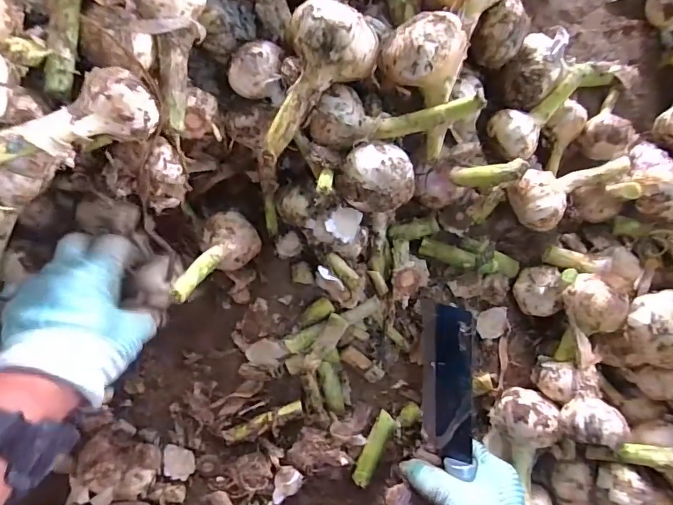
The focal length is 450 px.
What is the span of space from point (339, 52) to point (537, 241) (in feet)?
0.875

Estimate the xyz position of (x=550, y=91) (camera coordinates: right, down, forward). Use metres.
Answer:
(0.191, -0.144, 0.386)

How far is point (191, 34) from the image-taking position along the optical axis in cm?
31.3

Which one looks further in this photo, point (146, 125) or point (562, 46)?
point (562, 46)

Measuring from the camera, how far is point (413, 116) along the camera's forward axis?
32.9cm

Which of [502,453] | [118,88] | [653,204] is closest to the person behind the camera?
[118,88]

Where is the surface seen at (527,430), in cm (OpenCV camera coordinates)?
(16.0, 14.8, 36.2)

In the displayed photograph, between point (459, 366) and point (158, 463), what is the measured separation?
0.886 ft

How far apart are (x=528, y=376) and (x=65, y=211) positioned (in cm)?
42.7

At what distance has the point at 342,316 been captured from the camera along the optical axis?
39.4 centimetres

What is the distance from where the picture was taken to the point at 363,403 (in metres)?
0.409

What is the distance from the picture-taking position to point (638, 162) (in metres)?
0.396

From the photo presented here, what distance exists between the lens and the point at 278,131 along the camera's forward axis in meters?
0.333

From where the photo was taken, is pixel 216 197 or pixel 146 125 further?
pixel 216 197

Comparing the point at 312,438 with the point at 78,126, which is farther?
the point at 312,438

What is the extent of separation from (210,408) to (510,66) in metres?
0.407

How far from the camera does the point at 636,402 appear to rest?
388mm

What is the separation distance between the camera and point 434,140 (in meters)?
0.349

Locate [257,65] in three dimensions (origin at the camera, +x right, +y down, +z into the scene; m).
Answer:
(-0.056, -0.134, 0.324)

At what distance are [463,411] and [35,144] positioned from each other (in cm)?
34.6

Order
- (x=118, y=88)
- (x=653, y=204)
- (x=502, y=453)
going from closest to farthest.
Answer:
(x=118, y=88) → (x=653, y=204) → (x=502, y=453)

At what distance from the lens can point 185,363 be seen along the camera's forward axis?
0.412 m

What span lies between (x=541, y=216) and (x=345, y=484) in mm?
296
